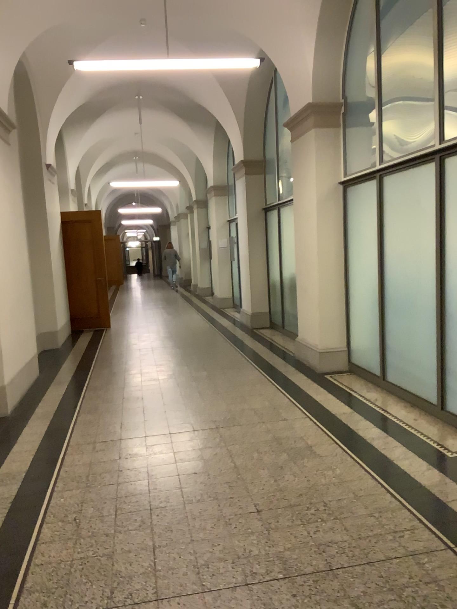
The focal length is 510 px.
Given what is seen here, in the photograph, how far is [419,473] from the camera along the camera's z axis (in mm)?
3230

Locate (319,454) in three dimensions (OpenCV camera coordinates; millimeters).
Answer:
(638, 1082, 3621)

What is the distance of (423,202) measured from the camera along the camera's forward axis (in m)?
4.27

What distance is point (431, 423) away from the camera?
4.02 meters

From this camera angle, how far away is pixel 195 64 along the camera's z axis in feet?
13.3

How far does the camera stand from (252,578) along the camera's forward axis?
2318 mm

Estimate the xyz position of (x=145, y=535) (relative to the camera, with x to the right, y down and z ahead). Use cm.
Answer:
(-45, 124, 270)

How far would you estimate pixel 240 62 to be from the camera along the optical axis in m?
4.18

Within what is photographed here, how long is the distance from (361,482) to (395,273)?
2306mm

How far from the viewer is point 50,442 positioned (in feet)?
13.2

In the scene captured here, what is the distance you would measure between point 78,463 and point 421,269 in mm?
3192

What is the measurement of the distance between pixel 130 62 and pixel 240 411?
3.07 meters

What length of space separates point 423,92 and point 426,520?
316 centimetres

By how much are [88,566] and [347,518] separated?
1.37 metres

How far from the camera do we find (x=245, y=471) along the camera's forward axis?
3.41m

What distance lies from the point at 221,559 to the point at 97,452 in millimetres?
1649

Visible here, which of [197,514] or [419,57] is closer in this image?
[197,514]

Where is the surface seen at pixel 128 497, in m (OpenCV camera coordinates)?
(-0.62, 1.19, 3.12)

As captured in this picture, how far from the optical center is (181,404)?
190 inches
